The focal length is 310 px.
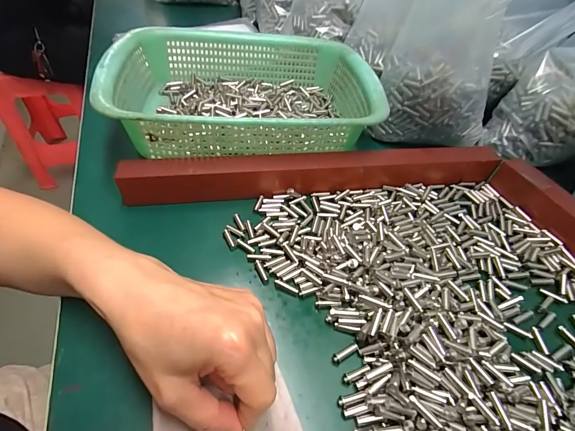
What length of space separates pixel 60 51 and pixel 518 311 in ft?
4.271

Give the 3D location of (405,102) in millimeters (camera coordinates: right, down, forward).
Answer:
(137, -131, 360)

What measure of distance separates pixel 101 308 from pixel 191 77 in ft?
1.203

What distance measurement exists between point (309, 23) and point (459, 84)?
251mm

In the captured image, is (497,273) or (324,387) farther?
(497,273)

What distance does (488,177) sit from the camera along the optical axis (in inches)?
14.27

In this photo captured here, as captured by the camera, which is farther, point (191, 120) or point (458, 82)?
point (458, 82)

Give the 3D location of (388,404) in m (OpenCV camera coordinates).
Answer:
(0.063, 0.119, 0.195)

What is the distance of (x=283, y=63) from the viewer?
454 millimetres

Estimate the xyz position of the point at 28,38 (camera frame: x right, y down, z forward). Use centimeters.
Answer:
(-78.0, -53.4, 94.0)

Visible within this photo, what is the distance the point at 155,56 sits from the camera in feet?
1.349

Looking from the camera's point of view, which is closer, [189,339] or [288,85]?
[189,339]

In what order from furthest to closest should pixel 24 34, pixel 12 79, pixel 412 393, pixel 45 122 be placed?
pixel 45 122
pixel 12 79
pixel 24 34
pixel 412 393

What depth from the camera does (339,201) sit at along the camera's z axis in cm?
32.6

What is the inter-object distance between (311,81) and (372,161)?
0.214 meters

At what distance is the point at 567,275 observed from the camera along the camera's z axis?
0.282m

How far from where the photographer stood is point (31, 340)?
51.8 cm

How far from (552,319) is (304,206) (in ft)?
0.755

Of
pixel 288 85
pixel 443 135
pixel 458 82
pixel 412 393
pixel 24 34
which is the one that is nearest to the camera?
pixel 412 393

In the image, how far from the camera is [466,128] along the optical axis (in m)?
0.377

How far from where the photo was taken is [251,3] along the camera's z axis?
2.143 ft

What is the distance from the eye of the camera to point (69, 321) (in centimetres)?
22.6

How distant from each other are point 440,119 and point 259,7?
1.404 ft
